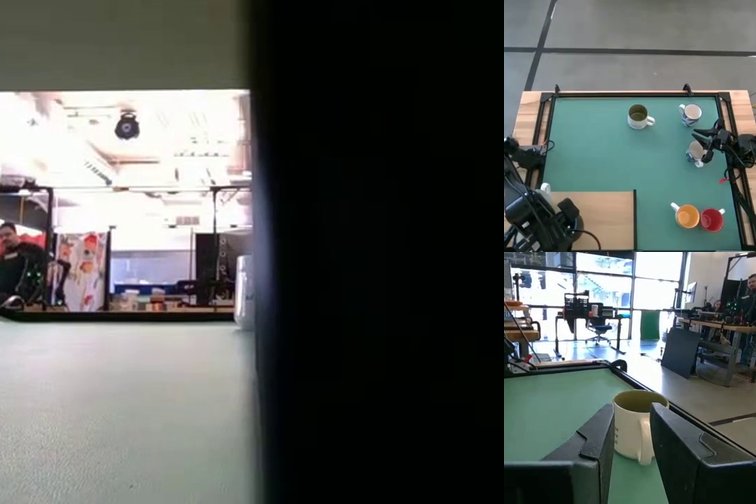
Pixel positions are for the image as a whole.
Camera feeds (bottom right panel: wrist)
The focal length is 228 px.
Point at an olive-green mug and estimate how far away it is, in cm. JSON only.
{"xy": [637, 423], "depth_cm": 35.0}
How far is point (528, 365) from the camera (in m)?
0.759
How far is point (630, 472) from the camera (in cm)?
33.4
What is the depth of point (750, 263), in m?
3.467
